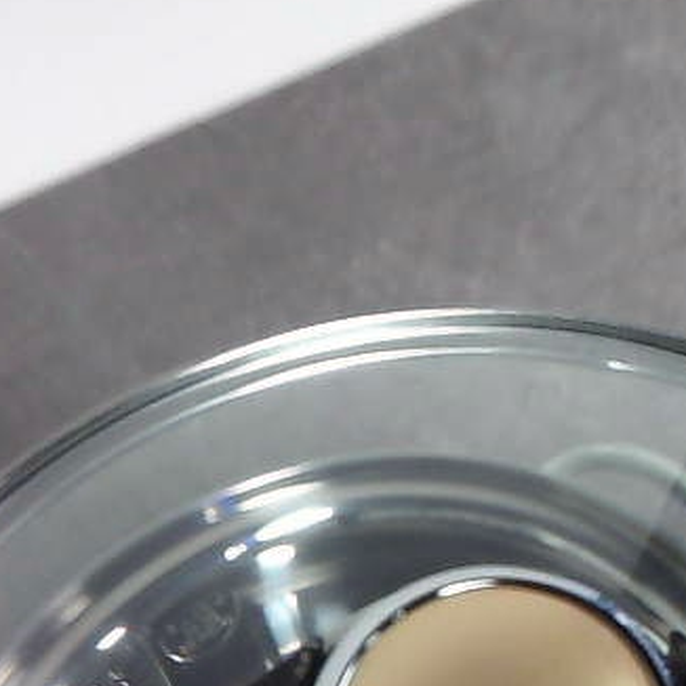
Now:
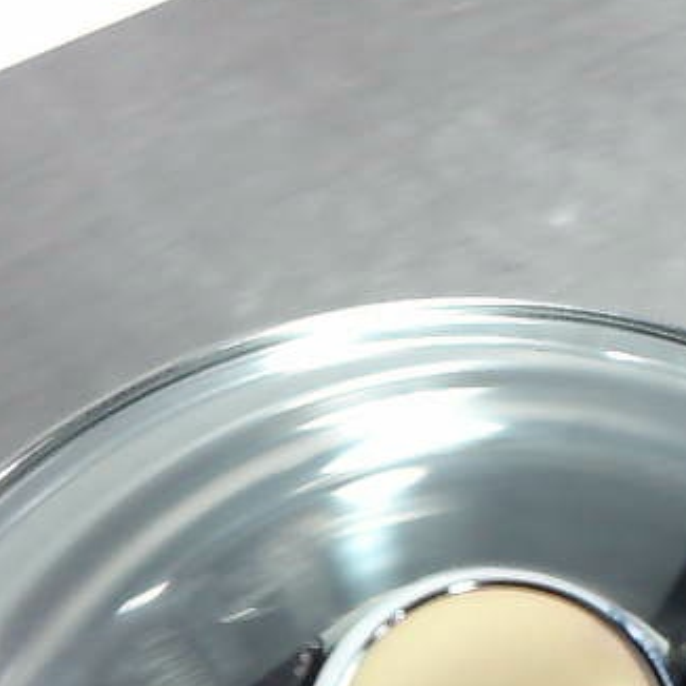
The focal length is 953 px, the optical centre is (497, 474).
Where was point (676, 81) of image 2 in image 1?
[552, 210]
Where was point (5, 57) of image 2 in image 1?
out of view
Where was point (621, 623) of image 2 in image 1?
moved
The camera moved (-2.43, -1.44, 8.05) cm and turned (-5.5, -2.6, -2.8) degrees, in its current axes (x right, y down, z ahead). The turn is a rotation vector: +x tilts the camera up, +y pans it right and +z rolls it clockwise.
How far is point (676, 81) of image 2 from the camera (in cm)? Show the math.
In image 1: (552, 210)
Lens distortion: small
Without the rotation = (552, 210) rotated by (5.5, 2.6, 2.8) degrees = (614, 111)
Shift in x = 614 - 676 = -62 px
Pixels from centre = 614 - 497 = 117 px
Depth = (focal length * move right - pixels from centre * move ahead) / shift = (953 * (-2.43) - 117 * 8.05) / (-62) = (-2315.79 - 941.85) / (-62) = -3257.64 / (-62) = 52.5 cm
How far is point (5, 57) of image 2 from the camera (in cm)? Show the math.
In image 1: out of view, so can't triangulate
Depth by eye ≈ 53.5 cm
